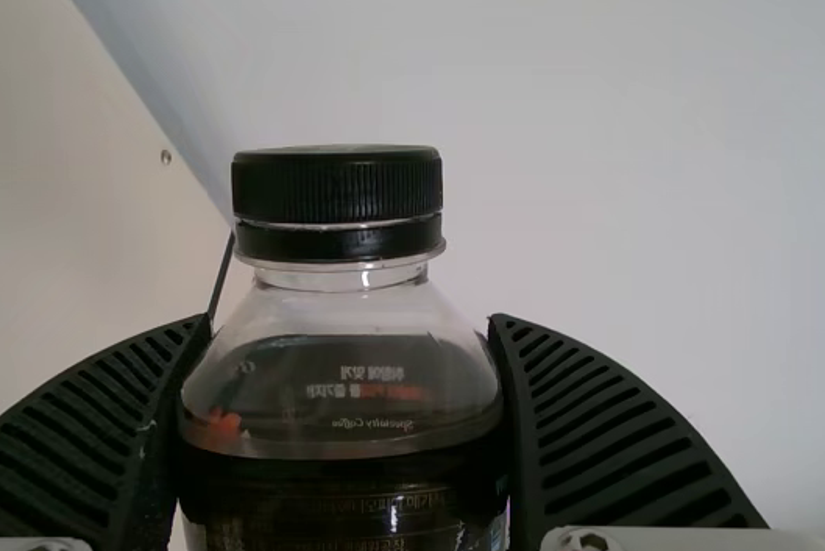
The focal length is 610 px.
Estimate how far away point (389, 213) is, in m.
0.099
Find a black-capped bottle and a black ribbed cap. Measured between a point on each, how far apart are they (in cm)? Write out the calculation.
Black-capped bottle: at (342, 458), depth ≈ 8.8 cm
Black ribbed cap: at (353, 177), depth ≈ 9.6 cm
Offset across the image ≈ 4.2 cm
Depth offset = 9.6 − 8.8 = 0.8 cm
Straight-line distance = √(offset across the image² + depth offset²) = √(4.2² + 0.8²) = 4.3 cm
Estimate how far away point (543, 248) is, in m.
0.702
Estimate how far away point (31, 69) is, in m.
0.449
